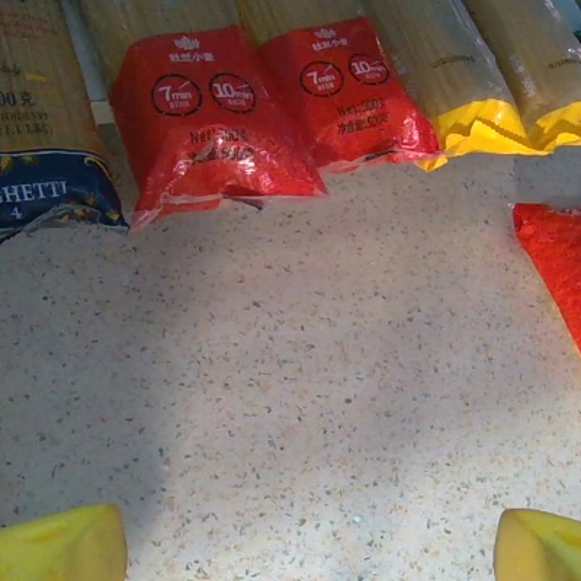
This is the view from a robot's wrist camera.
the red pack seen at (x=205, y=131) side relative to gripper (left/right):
Left
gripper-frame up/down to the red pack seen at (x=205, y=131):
Up by 1.6 inches
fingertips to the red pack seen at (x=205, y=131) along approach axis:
6.6 inches
